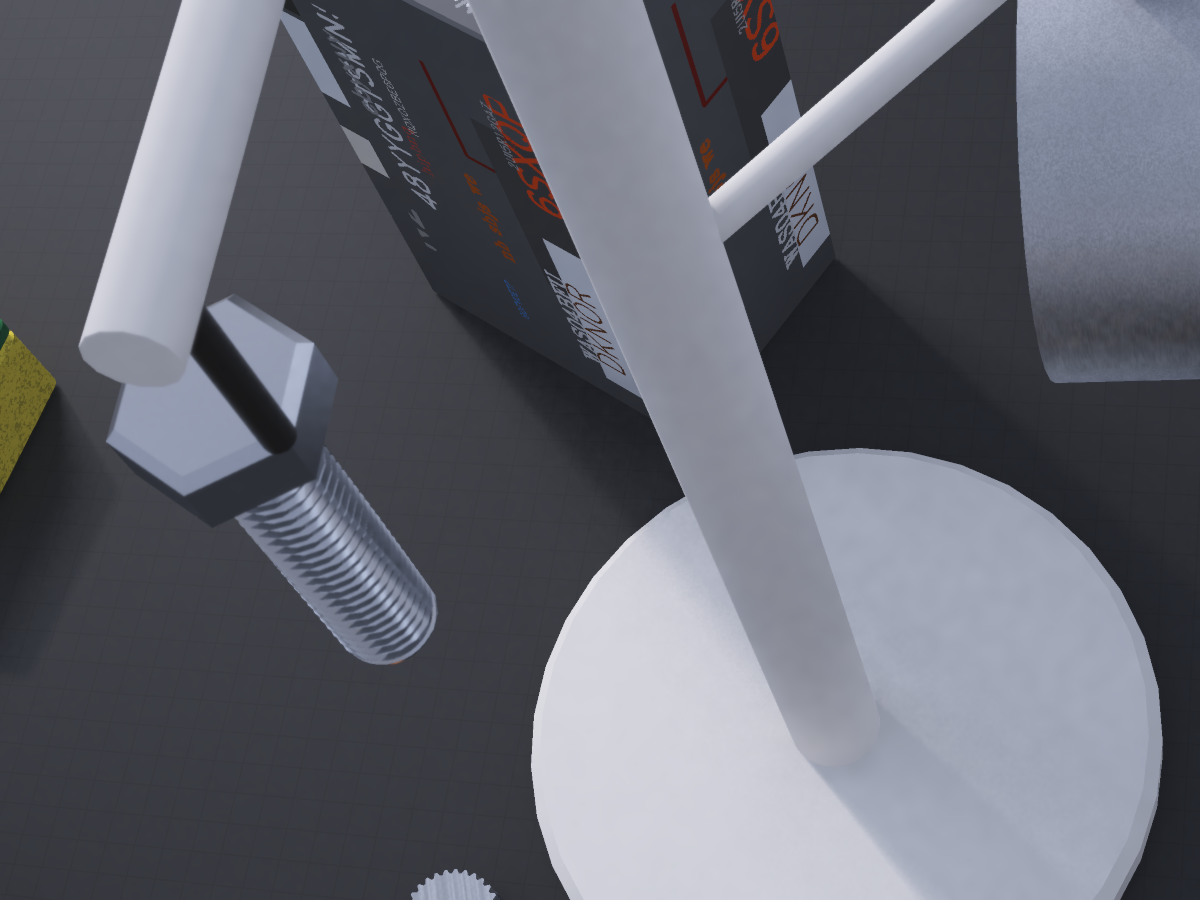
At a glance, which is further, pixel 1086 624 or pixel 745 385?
pixel 1086 624

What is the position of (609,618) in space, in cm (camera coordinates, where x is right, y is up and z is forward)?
(0.2, -4.2, 54.1)

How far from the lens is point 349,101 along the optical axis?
20.79 inches

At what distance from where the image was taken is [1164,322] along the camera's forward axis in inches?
14.26

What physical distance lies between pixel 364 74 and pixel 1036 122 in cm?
20.1

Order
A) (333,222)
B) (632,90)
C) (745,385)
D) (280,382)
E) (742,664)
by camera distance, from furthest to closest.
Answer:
(333,222), (742,664), (745,385), (632,90), (280,382)

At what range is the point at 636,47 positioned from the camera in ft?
0.936

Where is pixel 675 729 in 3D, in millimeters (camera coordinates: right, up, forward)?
(18, -67, 523)

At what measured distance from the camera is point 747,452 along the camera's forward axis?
0.376m

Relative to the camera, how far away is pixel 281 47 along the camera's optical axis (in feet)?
2.210

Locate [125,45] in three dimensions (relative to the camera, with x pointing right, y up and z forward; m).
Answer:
(-0.150, 0.128, 0.689)

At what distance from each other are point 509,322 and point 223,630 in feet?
0.371

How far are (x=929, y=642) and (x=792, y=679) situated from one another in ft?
0.221

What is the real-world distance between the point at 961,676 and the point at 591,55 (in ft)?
0.885

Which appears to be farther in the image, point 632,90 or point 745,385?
point 745,385

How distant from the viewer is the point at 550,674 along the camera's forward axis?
1.765 feet

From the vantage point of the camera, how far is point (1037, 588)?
0.519 m

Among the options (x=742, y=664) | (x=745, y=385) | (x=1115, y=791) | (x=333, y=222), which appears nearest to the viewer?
(x=745, y=385)

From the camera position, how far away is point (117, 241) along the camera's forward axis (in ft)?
0.568

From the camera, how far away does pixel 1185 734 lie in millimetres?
508

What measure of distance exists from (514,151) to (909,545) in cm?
13.9

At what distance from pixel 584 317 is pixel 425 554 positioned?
8.1cm

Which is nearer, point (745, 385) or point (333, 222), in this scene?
point (745, 385)
